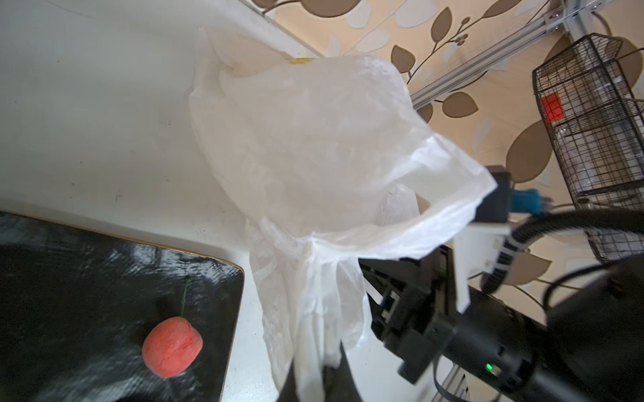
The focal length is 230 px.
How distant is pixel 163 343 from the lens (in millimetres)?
165

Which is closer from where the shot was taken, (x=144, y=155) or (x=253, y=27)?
(x=144, y=155)

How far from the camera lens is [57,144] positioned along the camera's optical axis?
0.592 ft

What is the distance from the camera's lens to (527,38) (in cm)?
53.7

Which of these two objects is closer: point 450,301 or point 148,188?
point 450,301

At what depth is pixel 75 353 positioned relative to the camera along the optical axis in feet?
0.51

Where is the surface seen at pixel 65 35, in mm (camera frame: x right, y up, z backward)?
(-228, 138, -200)

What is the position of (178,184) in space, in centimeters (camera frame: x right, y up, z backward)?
(-14.9, 1.6, -23.5)

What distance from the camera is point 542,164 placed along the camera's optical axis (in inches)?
20.89

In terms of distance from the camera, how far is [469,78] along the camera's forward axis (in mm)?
636

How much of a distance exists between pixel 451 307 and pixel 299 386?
0.405 feet

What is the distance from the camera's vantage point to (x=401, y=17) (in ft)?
1.53

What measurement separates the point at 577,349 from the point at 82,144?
0.38 m

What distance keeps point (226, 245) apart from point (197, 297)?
58 mm

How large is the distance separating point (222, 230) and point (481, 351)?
0.825 ft

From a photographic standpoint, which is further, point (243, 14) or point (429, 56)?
point (429, 56)

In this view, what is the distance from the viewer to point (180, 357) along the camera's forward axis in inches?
6.65
